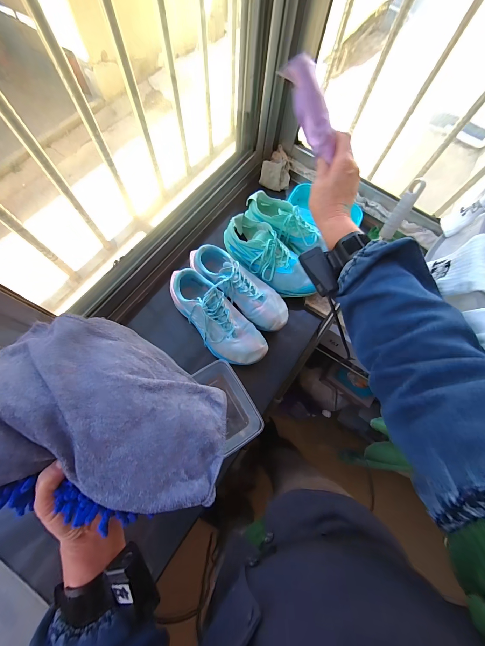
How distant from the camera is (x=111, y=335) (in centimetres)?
28.8

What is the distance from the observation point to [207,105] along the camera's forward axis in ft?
2.398

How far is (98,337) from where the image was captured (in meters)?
0.278

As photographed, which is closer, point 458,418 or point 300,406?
point 458,418

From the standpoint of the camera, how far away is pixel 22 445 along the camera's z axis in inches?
9.09

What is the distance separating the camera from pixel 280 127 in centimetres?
73.1

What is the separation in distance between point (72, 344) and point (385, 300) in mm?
342

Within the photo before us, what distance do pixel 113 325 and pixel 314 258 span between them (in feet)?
0.921

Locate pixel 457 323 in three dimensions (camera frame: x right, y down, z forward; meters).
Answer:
(0.211, 0.000, 0.245)

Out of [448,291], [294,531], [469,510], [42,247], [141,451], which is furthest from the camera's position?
[42,247]

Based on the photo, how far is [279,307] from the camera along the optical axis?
1.921 feet

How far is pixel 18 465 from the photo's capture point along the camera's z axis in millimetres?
235

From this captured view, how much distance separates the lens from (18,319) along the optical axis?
0.450 m

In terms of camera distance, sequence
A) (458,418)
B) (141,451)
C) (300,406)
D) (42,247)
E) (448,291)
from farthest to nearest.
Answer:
(300,406), (42,247), (448,291), (141,451), (458,418)

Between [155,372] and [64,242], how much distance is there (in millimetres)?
543

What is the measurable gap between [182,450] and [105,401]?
0.297 ft

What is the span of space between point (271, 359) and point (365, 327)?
1.072ft

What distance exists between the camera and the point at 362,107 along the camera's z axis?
0.719 metres

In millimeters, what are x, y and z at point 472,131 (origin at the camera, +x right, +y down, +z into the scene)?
(605, -504, 659)

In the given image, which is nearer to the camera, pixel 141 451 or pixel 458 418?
pixel 458 418

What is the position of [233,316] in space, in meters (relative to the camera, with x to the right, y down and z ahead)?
(-0.020, -0.014, 0.566)

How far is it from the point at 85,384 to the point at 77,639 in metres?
0.244

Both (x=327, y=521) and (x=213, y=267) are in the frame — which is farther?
(x=213, y=267)
